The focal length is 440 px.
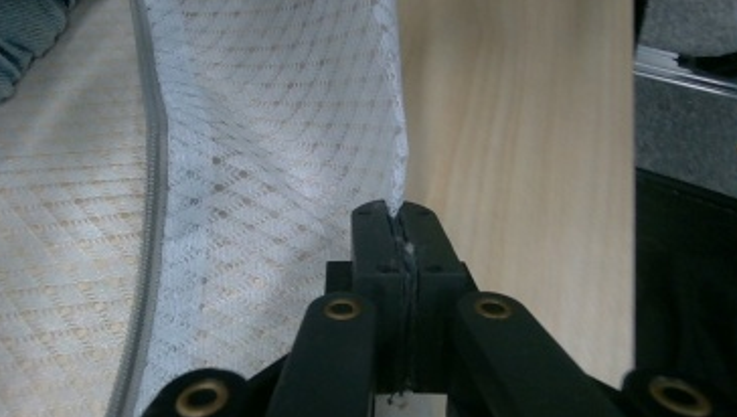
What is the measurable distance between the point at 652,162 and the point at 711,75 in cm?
35.6

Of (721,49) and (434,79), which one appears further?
(721,49)

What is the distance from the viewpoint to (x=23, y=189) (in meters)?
0.117

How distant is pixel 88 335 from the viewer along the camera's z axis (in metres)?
0.103

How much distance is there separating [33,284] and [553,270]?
0.135 metres

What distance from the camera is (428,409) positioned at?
0.287ft

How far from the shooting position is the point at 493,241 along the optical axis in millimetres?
122

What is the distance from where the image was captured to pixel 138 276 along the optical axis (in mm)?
110

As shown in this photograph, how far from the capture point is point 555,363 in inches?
2.26

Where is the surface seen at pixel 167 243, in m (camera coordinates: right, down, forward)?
(-0.053, 0.009, 0.114)

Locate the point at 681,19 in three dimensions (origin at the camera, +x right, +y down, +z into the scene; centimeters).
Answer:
(87.0, -52.8, 124.2)

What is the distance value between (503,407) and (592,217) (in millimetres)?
92

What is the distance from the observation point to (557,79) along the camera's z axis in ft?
0.489

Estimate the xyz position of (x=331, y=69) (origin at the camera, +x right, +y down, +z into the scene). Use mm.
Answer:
(-10, -37, 115)

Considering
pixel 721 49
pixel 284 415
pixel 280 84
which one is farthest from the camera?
pixel 721 49

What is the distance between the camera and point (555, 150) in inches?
5.39

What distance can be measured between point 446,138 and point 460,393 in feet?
0.271

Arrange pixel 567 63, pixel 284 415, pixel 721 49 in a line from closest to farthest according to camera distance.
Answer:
pixel 284 415
pixel 567 63
pixel 721 49

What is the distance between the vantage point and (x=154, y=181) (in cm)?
12.1

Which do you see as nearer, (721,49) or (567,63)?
(567,63)

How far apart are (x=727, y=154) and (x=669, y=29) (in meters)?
0.396

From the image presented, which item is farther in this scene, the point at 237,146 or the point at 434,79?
the point at 434,79

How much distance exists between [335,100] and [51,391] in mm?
95
